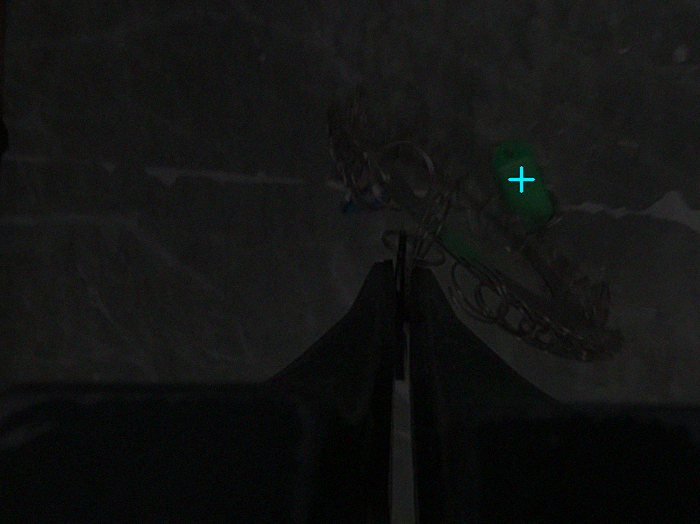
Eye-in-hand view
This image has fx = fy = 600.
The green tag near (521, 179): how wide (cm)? 2.7
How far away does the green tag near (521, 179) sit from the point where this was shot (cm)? 31.7
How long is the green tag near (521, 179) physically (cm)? 5.1
